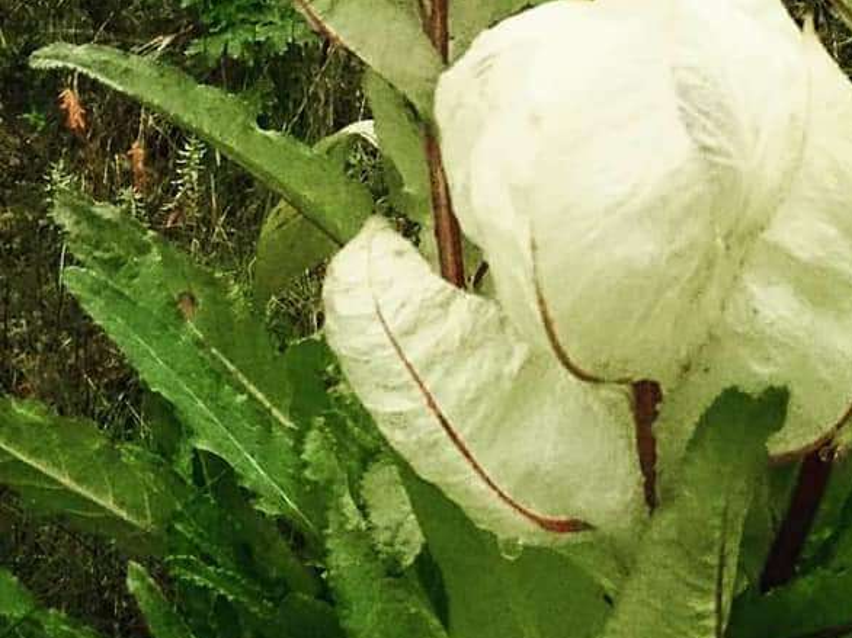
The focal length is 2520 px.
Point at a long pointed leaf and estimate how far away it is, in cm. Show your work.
Location: (227, 131)
Edge pixels: (50, 44), (367, 215)
Size in pixels = √((367 − 50)² + (215 − 44)²) = 360 px
True size ≈ 9.3 cm
Distance = focal length × true size / size in pixels = 2520 × 9.3 / 360 = 65.1 cm
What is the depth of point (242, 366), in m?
0.772
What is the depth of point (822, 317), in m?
0.476
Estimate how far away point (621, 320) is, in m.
0.454
